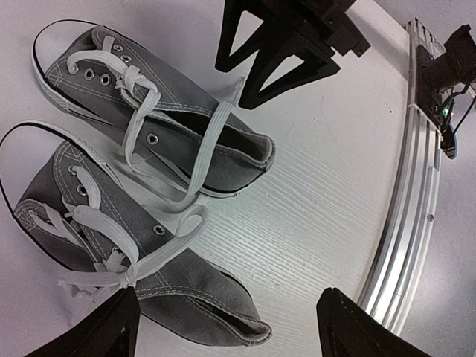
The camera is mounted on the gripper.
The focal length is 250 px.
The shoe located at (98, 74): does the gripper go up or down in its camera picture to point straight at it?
up
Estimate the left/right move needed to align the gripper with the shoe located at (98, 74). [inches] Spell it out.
left by four inches
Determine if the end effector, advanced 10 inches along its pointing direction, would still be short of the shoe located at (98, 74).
no
